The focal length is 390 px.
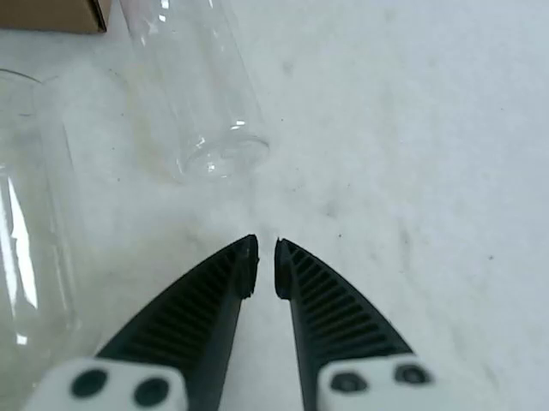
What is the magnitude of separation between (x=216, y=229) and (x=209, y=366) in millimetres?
80

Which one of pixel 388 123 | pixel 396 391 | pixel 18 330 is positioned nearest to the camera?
pixel 396 391

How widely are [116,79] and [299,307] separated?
143 millimetres

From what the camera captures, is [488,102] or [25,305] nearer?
[25,305]

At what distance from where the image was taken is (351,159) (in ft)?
0.608

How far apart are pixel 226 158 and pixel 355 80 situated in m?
0.082

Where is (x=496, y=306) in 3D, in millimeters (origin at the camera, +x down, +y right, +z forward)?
(45, 96, 173)

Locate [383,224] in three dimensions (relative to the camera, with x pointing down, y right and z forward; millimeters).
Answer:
(9, 47, 177)

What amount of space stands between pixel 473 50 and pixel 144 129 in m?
0.188

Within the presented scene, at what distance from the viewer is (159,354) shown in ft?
0.281

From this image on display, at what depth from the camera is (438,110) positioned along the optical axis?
0.204m

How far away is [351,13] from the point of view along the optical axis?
0.717ft

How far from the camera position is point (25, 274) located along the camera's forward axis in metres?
0.146

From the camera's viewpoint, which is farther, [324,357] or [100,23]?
[100,23]

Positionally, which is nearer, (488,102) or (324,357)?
(324,357)

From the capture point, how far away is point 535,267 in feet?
0.603

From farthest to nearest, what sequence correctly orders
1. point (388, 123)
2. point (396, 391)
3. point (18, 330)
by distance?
point (388, 123) → point (18, 330) → point (396, 391)

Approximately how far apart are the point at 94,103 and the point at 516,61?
233 millimetres

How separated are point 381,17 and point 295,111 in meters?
0.085

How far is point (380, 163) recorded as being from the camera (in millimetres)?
187

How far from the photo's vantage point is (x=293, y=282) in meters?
0.118

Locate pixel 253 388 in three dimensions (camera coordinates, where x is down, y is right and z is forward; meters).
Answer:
(0.069, -0.011, 0.147)

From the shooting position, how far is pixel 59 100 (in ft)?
0.574
